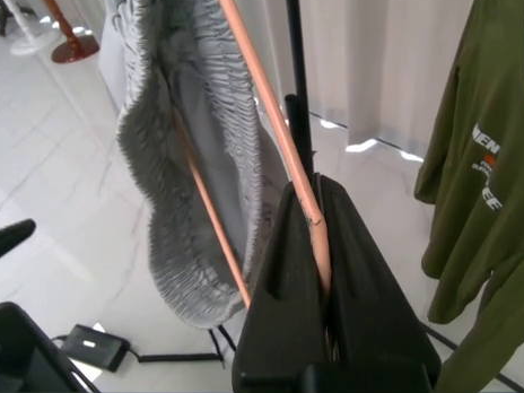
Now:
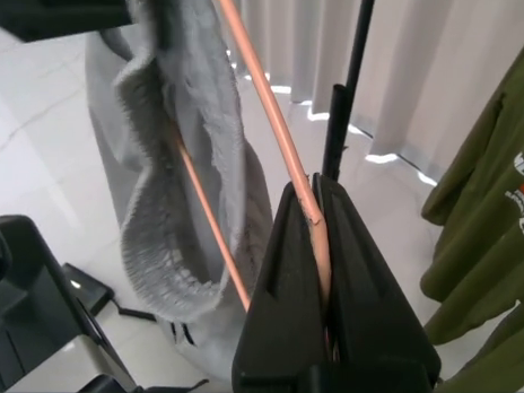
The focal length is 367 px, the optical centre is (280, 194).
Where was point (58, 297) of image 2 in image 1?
[54, 377]
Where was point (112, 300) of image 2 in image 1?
[129, 351]
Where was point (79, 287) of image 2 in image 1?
[94, 345]
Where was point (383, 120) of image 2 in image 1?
[353, 109]
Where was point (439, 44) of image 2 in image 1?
[388, 24]
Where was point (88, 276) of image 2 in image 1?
[100, 332]
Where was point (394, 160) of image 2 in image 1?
[374, 145]
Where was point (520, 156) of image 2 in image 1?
[476, 127]
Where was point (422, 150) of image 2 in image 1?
[399, 129]
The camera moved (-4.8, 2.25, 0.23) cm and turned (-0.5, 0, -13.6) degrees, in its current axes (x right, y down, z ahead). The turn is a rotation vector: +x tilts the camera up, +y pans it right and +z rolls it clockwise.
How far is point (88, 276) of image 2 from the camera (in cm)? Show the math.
Same point in image 1: (100, 332)
Lens distortion: small
Corrected for the turn = (100, 332) rotated by (0.5, 0, 13.6) degrees = (74, 282)
Shift in x = 74 - 88 = -14 px
Pixels from centre = 74 - 280 = -206 px
Depth = (focal length · move right - pixels from centre · move ahead) / shift = (367 · (-4.8) - (-206) · 0.23) / (-14) = (-1761.6 - (-47.38)) / (-14) = -1714.22 / (-14) = 122.4 cm
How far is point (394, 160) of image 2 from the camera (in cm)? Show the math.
Same point in image 1: (374, 145)
Lens distortion: small
Corrected for the turn = (374, 145) rotated by (0.5, 0, 13.6) degrees = (383, 165)
Shift in x = 383 - 394 = -11 px
Pixels from centre = 383 - 280 = 103 px
Depth = (focal length · move right - pixels from centre · move ahead) / shift = (367 · (-4.8) - 103 · 0.23) / (-11) = (-1761.6 - 23.69) / (-11) = -1785.29 / (-11) = 162.3 cm
